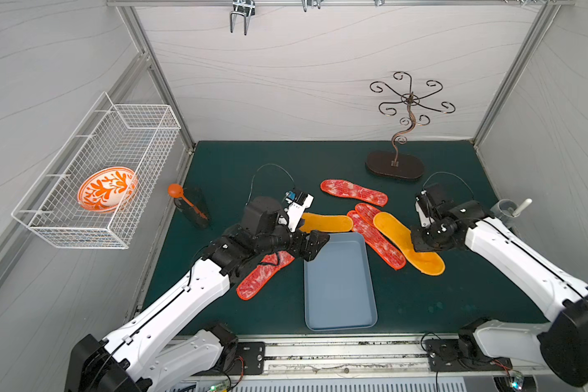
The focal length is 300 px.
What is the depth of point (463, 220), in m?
0.571
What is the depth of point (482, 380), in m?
0.727
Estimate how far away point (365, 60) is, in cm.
100.7
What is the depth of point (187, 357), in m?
0.557
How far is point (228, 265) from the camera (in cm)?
52.7
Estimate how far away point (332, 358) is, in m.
0.768
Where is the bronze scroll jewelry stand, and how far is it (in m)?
(388, 163), 1.154 m
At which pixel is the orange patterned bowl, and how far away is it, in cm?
(106, 189), 67.5 cm
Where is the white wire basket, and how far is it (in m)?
(95, 194), 0.658 m
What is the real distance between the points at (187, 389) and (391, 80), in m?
1.012
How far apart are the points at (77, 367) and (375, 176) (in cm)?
94.1
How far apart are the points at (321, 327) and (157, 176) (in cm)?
55.8
